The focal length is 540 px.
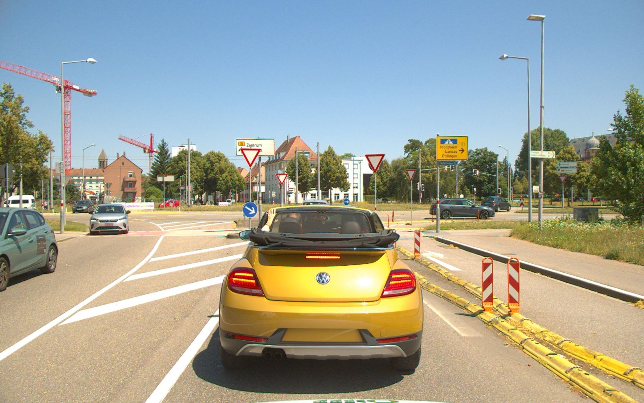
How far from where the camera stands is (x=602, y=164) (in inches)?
964

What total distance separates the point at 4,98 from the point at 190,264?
1184 inches

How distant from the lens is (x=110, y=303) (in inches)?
323

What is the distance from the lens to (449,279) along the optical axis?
1066cm

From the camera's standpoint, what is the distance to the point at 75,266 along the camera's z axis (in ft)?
44.5

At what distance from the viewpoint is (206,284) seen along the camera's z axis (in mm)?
9759

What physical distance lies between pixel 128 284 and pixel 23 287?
2.07 metres

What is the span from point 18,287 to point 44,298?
5.48 ft

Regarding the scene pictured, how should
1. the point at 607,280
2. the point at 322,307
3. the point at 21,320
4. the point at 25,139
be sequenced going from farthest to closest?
the point at 25,139 > the point at 607,280 > the point at 21,320 > the point at 322,307

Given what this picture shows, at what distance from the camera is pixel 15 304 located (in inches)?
330

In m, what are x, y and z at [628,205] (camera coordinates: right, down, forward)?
(13.12, 0.28, 23.57)

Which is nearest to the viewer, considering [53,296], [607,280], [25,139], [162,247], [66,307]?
[66,307]

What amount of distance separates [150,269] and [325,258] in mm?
8681

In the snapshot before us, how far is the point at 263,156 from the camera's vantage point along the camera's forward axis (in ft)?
83.7

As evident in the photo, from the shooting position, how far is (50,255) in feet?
39.2

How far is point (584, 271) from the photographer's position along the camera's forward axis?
11094mm

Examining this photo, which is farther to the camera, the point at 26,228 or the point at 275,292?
the point at 26,228

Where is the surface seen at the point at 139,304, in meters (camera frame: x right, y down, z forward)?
(-2.80, 1.50, 8.06)

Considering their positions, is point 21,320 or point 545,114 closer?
point 21,320

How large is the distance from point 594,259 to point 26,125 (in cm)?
3587

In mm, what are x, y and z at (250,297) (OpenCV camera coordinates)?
(-623, 756, 4362)

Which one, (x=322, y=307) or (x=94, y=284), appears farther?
(x=94, y=284)

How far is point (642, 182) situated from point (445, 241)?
33.0 ft
